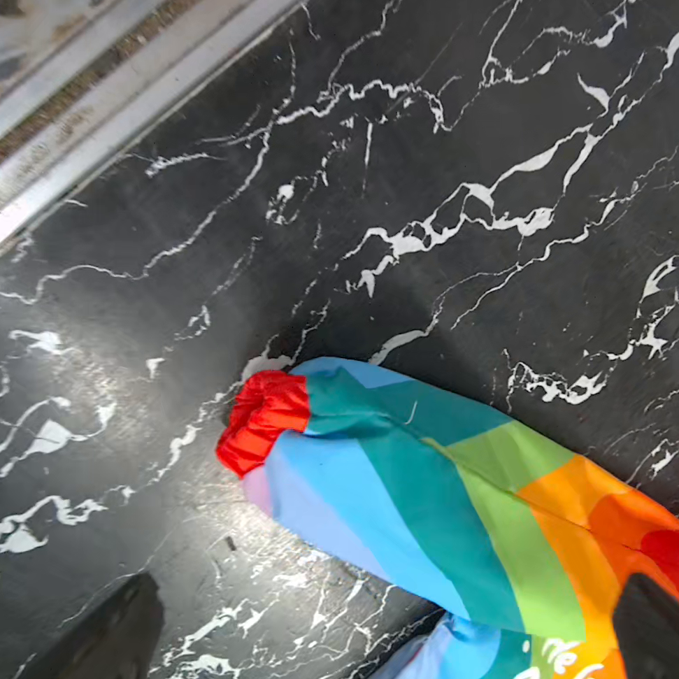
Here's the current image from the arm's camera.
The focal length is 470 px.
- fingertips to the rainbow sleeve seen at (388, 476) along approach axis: 10.5 cm.
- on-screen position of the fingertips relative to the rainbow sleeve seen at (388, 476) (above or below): Below.
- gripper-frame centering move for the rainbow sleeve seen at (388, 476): 0.2 cm to the left / 6.5 cm down.
